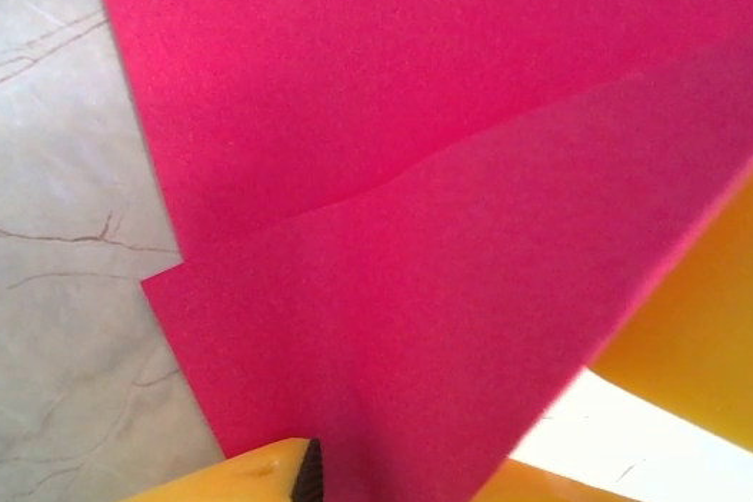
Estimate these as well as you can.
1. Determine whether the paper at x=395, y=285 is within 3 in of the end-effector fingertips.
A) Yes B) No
A) Yes
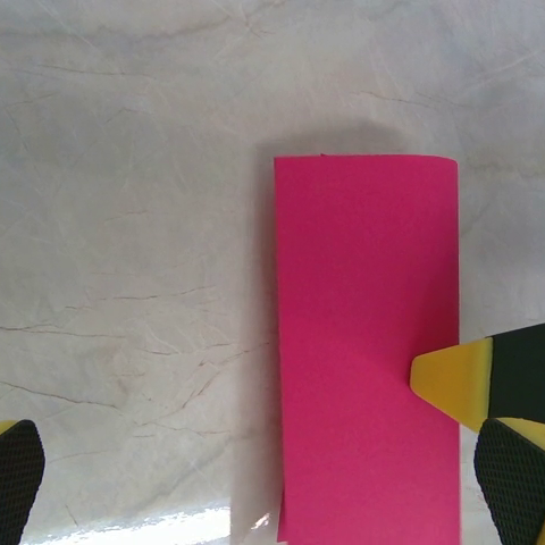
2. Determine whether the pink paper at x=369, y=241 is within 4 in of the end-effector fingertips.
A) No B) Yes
A) No
